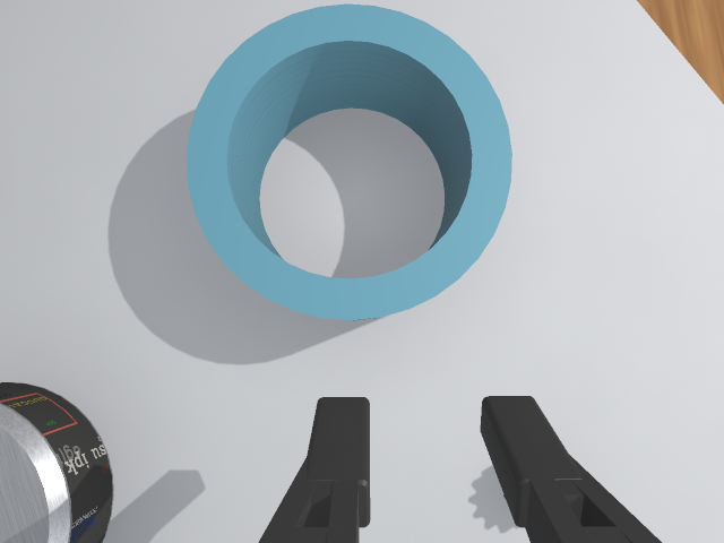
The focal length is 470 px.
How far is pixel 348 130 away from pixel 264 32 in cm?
5.6

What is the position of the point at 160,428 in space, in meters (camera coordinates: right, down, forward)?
(-0.079, 0.061, 0.185)

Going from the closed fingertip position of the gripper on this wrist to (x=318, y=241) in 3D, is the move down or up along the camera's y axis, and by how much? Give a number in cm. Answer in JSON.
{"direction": "up", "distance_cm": 3.9}

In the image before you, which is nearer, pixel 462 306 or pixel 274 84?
pixel 274 84

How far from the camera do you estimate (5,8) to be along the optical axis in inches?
7.98

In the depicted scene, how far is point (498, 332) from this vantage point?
0.189m

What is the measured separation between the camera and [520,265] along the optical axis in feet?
0.628

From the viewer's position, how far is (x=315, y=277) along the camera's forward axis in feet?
0.468

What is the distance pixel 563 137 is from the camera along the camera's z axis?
0.647ft

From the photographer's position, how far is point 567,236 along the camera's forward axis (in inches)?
7.59

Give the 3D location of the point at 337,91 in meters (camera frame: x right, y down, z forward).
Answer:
(-0.009, -0.070, 0.182)

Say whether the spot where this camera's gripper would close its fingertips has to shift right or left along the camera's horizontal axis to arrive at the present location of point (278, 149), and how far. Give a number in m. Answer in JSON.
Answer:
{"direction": "left", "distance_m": 0.046}

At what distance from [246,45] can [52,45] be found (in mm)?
110

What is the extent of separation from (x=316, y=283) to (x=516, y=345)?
0.092 meters

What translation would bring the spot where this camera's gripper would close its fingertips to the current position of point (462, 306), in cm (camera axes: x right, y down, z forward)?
(2.8, -1.3, 10.0)

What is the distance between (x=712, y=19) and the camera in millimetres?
204

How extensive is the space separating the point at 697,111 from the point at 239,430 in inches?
9.01

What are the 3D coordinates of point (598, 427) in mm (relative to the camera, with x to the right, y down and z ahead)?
(93, 61, 185)

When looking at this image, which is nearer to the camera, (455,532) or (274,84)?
(274,84)

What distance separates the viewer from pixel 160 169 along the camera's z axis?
0.195m

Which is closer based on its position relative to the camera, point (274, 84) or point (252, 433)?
point (274, 84)

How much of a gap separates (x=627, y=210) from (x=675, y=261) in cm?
2.8

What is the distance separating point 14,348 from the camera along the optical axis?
0.188m

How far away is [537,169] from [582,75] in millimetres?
46

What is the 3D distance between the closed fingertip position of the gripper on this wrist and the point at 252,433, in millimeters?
115
